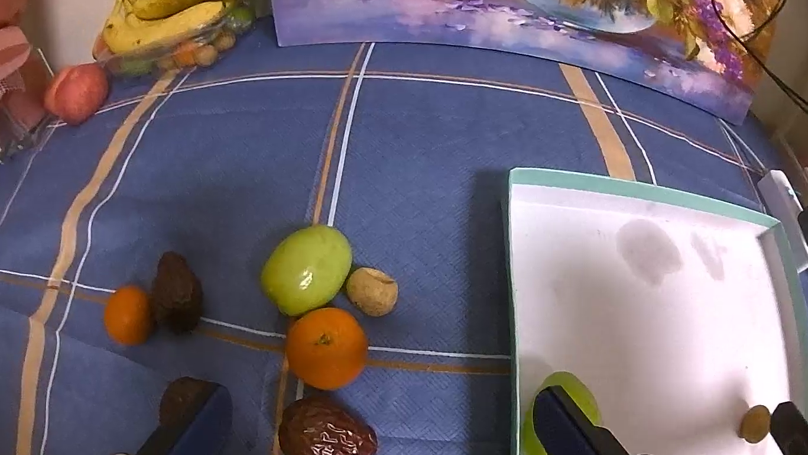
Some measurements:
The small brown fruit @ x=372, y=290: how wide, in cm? 2.7 centimeters
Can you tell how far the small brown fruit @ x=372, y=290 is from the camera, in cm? 17.9 centimeters
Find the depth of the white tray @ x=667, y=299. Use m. 0.180 meters
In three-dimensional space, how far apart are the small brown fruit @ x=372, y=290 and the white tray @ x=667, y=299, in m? 0.190 meters
